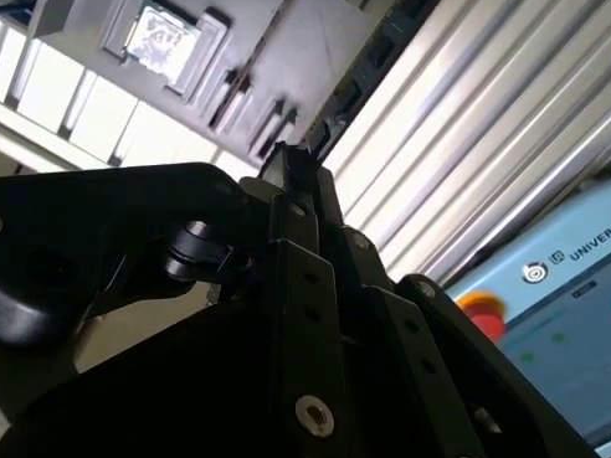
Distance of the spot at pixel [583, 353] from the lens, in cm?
Around 38.5 centimetres.

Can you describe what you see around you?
Your black gripper fingers fill the lower middle of the view, reaching toward a grey surface with a square recess and several slots. Beside it is a ribbed silvery metal surface. A light blue device with a red button on a yellow base sits at the right.

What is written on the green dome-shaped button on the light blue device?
The dome-shaped button is red, not green, and no writing is visible on it.

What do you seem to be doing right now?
You seem to be using your gripper to handle a small dark part near the grey slotted fixture.

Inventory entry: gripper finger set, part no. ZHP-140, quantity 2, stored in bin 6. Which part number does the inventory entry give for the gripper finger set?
The part number given is ZHP-140.

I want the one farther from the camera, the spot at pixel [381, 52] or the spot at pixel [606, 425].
The spot at pixel [606, 425].

